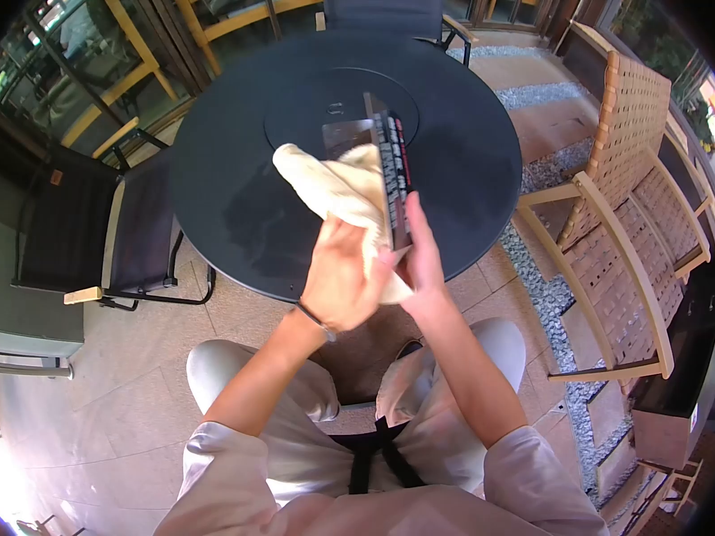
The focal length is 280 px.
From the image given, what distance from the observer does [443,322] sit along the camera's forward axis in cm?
29.5

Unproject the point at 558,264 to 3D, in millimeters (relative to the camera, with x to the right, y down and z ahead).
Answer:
(553, -14, 607)

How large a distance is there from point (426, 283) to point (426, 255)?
30 millimetres

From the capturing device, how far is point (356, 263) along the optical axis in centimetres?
25.8

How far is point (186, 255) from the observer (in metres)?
0.903

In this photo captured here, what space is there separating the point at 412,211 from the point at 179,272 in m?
0.946

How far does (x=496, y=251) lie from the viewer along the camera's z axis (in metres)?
0.910

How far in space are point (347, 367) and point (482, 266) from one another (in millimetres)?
580

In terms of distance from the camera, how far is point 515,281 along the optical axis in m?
0.880

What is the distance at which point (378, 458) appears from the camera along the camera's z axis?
0.424 metres

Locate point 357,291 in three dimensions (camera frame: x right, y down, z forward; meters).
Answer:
(0.000, 0.022, 0.259)

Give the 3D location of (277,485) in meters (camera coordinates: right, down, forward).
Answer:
(-0.124, 0.345, 0.318)

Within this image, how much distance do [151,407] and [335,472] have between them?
912 mm

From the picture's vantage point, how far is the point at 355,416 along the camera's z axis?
2.561 feet

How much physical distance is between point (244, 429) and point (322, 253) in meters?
0.236

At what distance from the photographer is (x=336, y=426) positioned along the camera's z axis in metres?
0.776

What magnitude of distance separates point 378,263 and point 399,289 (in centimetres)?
3.9

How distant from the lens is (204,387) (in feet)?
1.011
